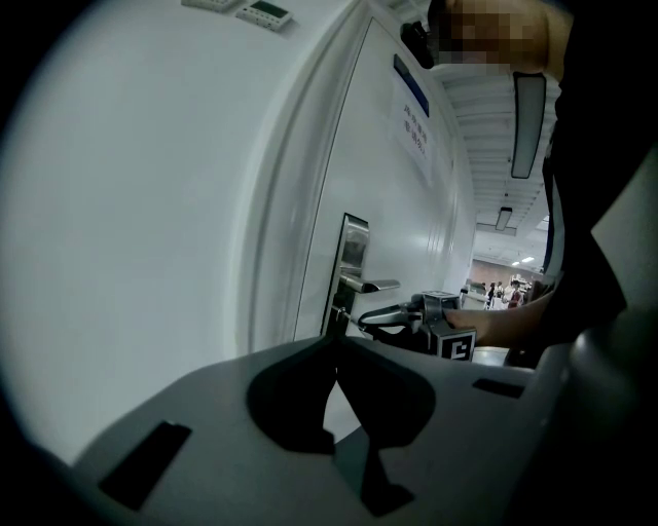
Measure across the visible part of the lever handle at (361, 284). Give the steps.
Physical span ≈ 10.7 cm
Opposite edges: (340, 282), (391, 288)
Span in the image = √((391 - 340)² + (288 - 282)²) = 51 px
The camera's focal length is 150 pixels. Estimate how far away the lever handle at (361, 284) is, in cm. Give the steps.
Distance from the camera = focal length · physical span / span in the image = 150 · 10.7 / 51 = 31.5 cm
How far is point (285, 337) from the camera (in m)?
0.24
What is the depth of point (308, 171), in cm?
21.3
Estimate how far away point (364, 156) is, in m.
0.29
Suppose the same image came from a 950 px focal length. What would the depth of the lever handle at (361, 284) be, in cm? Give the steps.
Distance from the camera = focal length · physical span / span in the image = 950 · 10.7 / 51 = 199.3 cm
